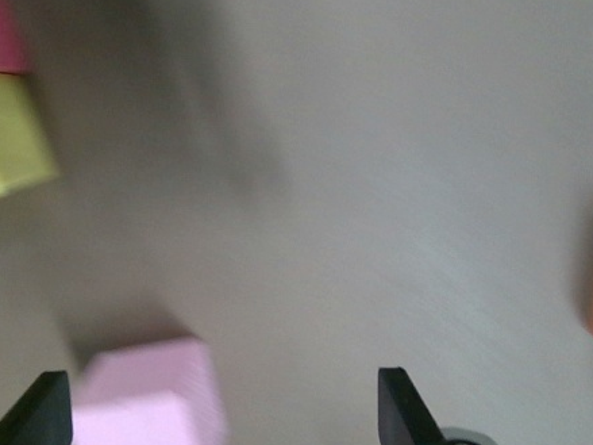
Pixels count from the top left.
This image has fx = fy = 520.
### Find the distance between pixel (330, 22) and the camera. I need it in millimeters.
Estimated at 272 mm.

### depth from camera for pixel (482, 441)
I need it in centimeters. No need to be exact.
About 33 cm from the camera.

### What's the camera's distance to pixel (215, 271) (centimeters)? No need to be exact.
30 cm from the camera.

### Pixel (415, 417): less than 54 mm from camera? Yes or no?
no

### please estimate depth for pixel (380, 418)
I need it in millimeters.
Pixel (380, 418) sits about 151 mm away.

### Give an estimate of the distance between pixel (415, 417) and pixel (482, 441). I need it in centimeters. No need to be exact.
Approximately 24 cm.

